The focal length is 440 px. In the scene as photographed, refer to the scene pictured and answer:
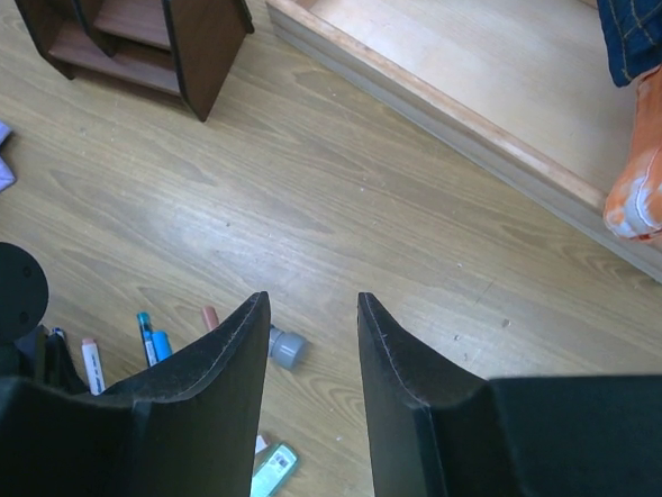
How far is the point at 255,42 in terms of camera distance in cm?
50.3

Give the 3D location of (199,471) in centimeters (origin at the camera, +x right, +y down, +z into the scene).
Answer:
(-2.2, 3.6, 7.2)

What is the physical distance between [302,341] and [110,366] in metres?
0.195

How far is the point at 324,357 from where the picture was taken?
41.2 cm

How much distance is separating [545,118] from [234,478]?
1.509ft

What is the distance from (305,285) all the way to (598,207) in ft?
0.881

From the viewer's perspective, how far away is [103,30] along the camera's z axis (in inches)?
16.61

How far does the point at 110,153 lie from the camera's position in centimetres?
48.5

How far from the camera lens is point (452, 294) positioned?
41.6 centimetres

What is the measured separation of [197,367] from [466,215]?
1.267 feet

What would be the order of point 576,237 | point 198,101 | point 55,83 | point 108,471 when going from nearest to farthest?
point 108,471, point 576,237, point 198,101, point 55,83

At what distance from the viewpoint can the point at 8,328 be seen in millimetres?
247

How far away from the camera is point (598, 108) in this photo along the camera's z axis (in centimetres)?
44.1

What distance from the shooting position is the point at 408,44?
1.570 feet

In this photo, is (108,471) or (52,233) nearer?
(108,471)

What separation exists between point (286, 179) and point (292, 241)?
6.7 centimetres

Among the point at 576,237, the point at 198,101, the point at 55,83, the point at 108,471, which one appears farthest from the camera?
the point at 55,83

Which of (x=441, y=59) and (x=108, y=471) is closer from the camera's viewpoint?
(x=108, y=471)

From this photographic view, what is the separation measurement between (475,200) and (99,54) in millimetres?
423

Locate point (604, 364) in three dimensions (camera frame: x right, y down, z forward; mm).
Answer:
(242, 103, 389)

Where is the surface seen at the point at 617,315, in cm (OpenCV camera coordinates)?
(26.0, 6.1, 39.8)

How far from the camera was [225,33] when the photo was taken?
0.461 meters

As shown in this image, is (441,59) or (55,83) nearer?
(441,59)
